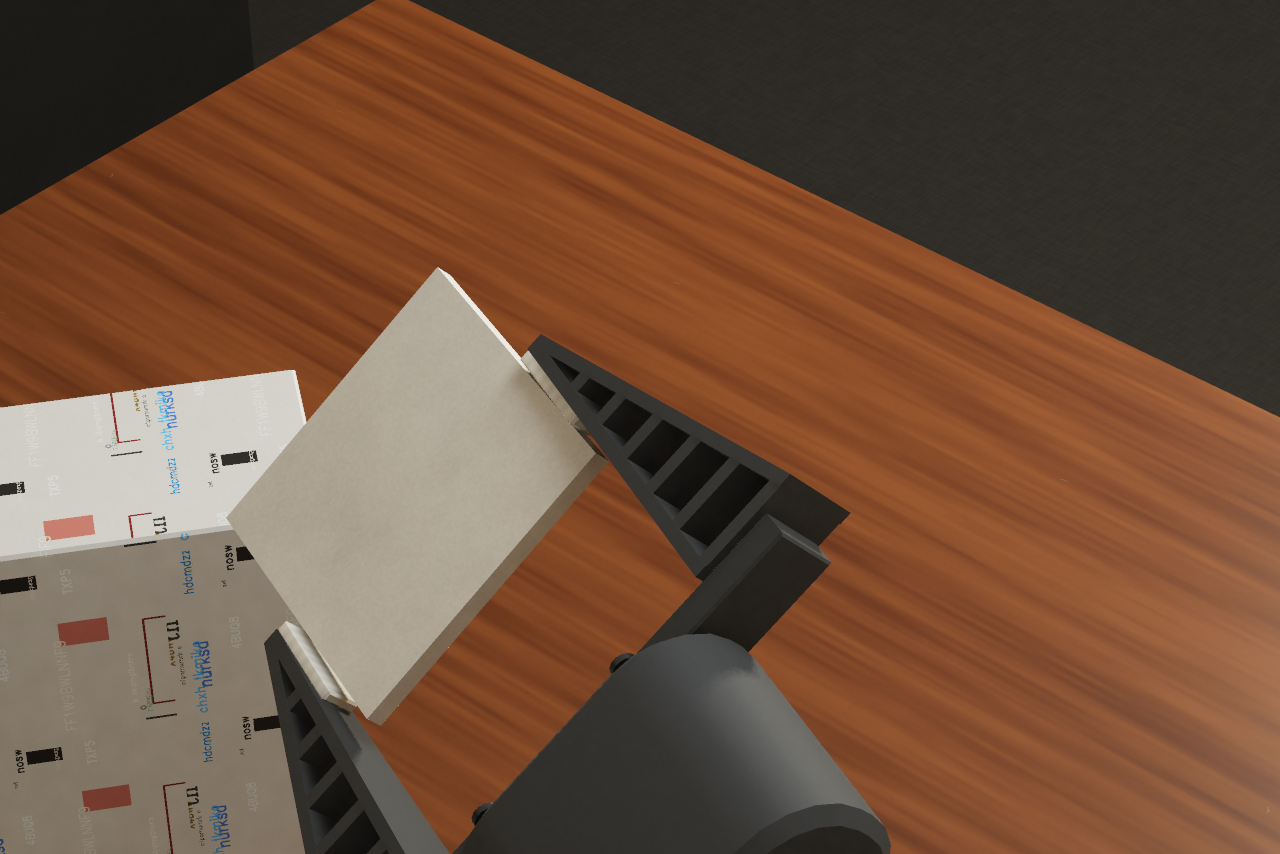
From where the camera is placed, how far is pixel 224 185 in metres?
1.207

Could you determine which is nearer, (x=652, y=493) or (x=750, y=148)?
(x=652, y=493)

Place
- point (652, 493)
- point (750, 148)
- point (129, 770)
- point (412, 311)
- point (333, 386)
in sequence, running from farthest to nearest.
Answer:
point (750, 148) > point (333, 386) > point (129, 770) > point (412, 311) > point (652, 493)

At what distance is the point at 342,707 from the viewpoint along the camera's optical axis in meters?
0.608

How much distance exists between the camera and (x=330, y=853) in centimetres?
58.6

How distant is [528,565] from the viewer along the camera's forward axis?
104.7 centimetres

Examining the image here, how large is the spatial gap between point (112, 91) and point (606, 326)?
1295 millimetres

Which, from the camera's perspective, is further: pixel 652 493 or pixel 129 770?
pixel 129 770

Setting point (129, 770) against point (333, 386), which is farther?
point (333, 386)

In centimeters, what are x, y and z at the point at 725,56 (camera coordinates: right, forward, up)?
(7.0, 279.5, 30.3)

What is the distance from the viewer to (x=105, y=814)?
0.784m

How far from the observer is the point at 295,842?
0.802 meters

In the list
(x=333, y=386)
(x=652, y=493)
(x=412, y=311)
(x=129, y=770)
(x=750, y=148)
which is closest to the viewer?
(x=652, y=493)

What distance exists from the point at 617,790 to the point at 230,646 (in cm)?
23.9

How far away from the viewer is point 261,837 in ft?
2.620

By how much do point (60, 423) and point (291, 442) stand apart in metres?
0.144

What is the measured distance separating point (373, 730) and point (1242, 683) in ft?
0.838

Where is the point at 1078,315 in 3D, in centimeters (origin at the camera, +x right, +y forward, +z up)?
(32.3, 251.9, 8.2)

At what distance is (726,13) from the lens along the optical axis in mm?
2847

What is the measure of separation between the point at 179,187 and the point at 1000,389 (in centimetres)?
30.3

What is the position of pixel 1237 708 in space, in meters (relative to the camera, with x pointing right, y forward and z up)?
(0.174, 0.997, -0.082)

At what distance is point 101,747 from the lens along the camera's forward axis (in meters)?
0.771
